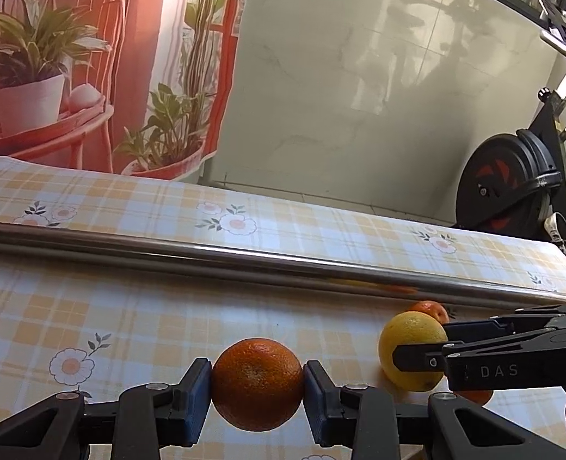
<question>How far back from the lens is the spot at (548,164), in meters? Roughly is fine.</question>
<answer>Roughly 1.06m from the viewpoint.</answer>
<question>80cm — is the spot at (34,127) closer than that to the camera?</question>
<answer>Yes</answer>
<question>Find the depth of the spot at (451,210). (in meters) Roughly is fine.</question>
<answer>Around 1.69m.</answer>
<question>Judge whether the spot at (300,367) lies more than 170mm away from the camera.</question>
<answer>No</answer>
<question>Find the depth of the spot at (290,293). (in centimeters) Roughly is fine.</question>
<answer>About 35cm from the camera.</answer>
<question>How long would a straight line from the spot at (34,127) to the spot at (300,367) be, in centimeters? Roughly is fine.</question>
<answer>roughly 63cm</answer>
